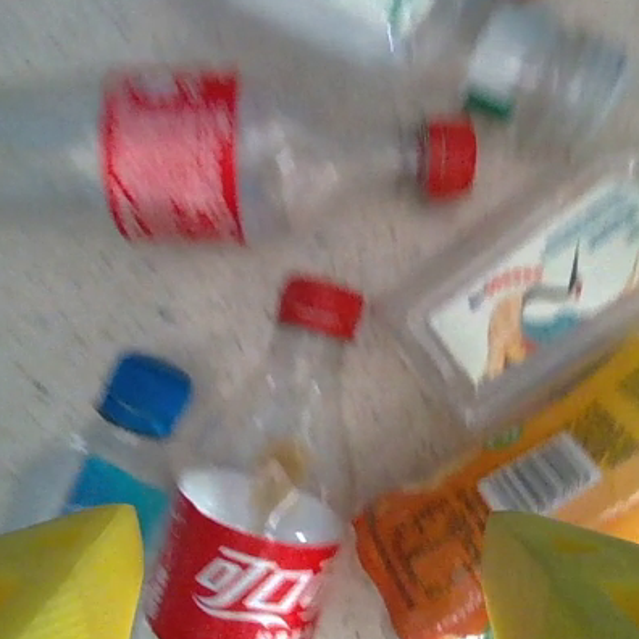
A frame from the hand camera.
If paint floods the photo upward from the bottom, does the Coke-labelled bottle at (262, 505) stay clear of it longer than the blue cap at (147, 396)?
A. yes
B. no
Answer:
B.
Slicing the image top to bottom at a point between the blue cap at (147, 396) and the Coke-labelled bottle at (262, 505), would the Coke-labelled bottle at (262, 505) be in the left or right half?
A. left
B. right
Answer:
B.
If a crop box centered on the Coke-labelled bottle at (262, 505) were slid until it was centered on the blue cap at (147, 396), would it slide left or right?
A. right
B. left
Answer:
B.
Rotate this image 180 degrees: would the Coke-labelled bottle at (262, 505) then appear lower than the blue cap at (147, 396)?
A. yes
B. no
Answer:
B.
